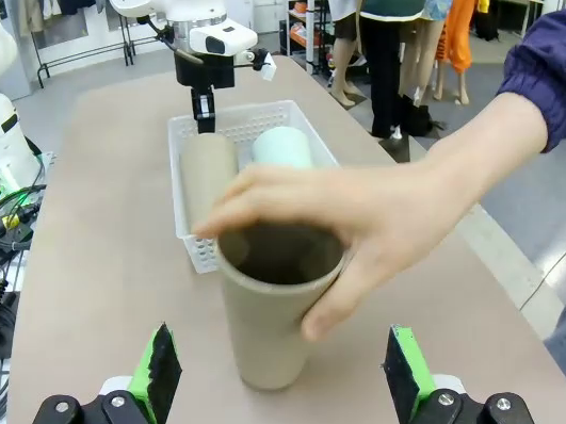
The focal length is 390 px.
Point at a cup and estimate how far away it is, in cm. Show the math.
Pixel: (281, 145)
Opposite edges: (254, 143), (309, 148)
Size in the image = sqrt((309 - 254)^2 + (148 - 143)^2) = 55 px
True size: about 7.4 cm
Distance from the camera = focal length * true size / size in the image = 390 * 7.4 / 55 = 52.5 cm
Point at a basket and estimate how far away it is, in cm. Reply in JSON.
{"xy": [241, 124], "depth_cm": 63.2}
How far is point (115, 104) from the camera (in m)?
0.81
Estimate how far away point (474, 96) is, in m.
2.72
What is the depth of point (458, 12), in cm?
217.7
